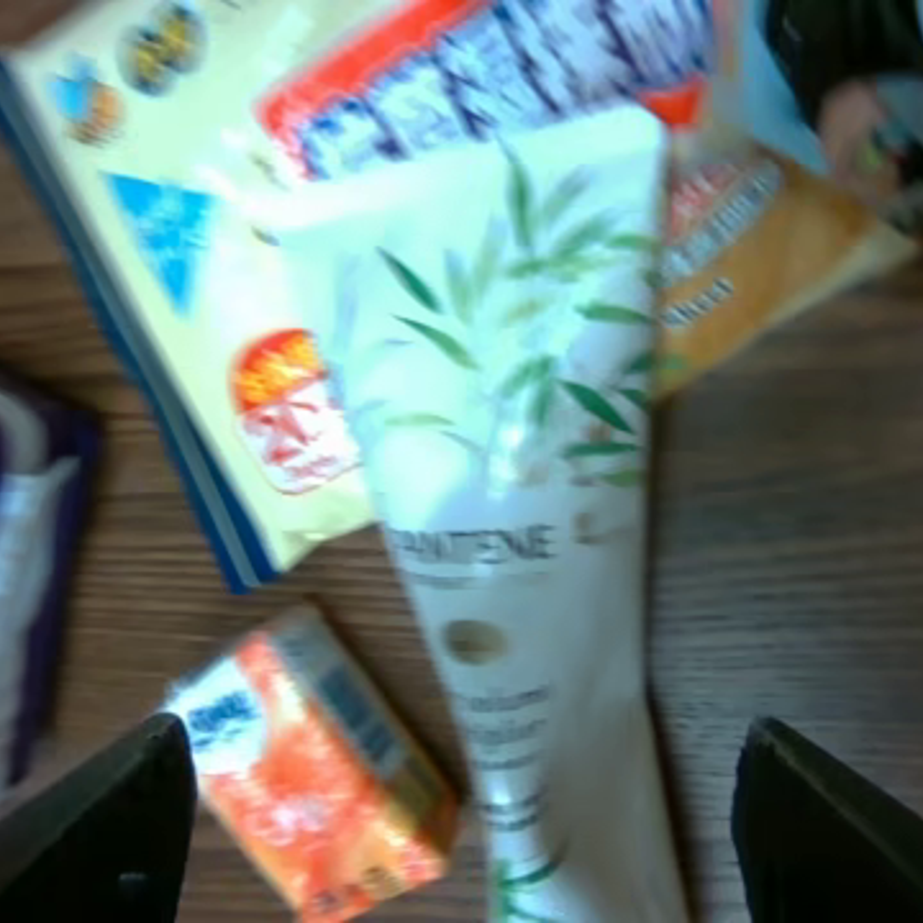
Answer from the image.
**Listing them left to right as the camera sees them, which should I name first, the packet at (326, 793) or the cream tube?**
The packet.

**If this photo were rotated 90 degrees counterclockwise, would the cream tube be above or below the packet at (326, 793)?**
Above.

